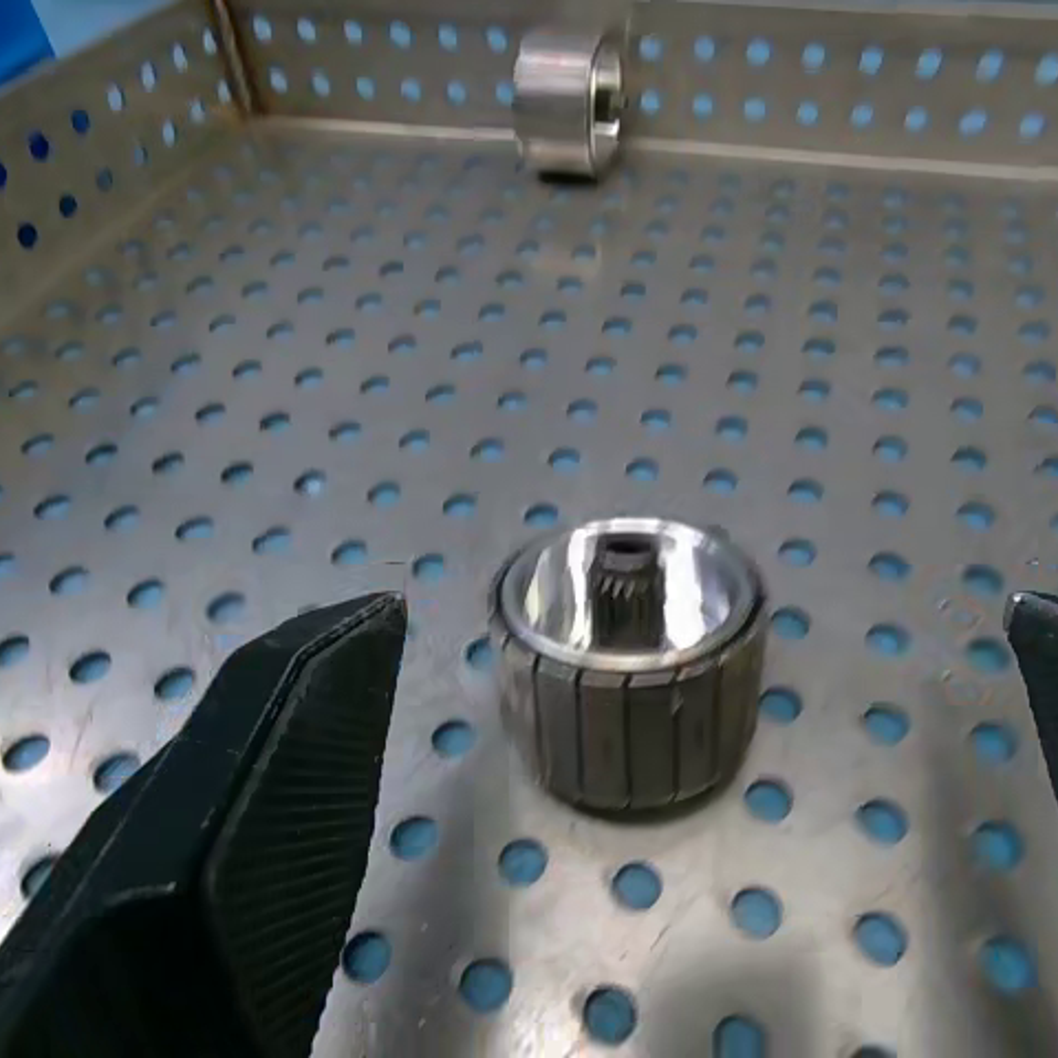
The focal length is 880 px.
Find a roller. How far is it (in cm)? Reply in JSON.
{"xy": [627, 657], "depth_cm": 10.8}
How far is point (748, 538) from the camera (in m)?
0.155
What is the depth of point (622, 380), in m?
0.190
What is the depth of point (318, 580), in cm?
15.2
